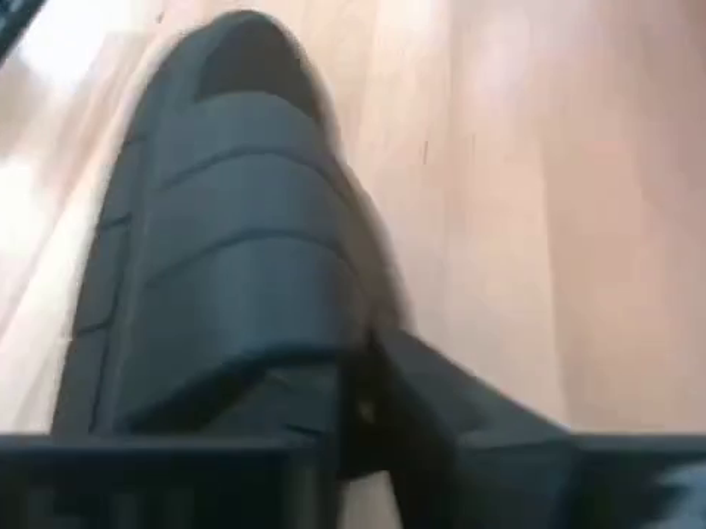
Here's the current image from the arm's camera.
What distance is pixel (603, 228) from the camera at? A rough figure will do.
0.24 meters
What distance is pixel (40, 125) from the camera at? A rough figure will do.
0.27 meters
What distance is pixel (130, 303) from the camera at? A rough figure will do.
0.08 meters
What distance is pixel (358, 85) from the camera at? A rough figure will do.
0.29 meters
